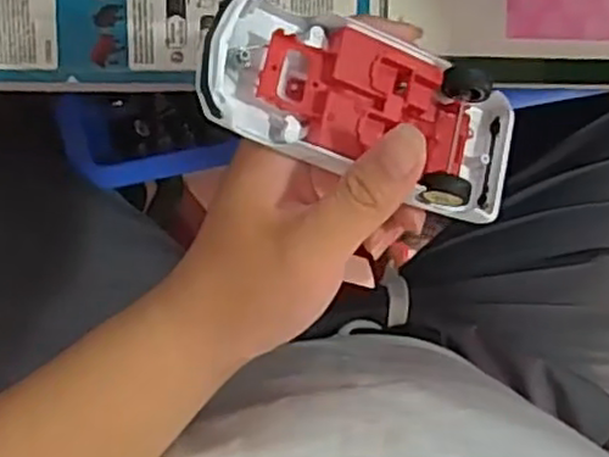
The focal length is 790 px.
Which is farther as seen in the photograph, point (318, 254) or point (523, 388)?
point (523, 388)

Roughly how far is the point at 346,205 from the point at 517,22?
17.4 cm

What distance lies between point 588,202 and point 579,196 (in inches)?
0.43

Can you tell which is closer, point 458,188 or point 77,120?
point 458,188

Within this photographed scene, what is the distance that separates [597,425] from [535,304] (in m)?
0.098

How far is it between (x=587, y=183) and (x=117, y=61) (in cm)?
39.7

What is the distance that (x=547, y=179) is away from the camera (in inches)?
23.81

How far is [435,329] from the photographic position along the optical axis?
49.2 cm

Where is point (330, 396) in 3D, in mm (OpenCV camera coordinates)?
(13, 81, 380)

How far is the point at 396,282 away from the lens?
0.520 m

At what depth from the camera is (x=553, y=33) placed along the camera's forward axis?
0.386 meters

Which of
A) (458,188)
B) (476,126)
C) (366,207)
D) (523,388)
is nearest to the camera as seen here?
(366,207)

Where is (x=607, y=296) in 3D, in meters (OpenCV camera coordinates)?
(0.210, 0.047, 0.542)

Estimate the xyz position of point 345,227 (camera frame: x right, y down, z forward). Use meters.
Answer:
(0.014, 0.000, 0.274)

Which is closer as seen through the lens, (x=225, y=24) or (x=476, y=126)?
(x=225, y=24)

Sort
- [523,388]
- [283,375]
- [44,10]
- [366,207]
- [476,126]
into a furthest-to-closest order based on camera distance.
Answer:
[523,388], [283,375], [44,10], [476,126], [366,207]

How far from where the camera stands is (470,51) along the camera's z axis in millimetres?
390

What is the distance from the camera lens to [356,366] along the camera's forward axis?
41.1 centimetres

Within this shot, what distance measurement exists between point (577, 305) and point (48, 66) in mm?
380

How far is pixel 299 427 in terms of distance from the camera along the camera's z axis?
361 millimetres

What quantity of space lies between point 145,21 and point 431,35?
0.454ft

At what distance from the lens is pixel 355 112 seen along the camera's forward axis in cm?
28.7

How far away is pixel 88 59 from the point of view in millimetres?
370
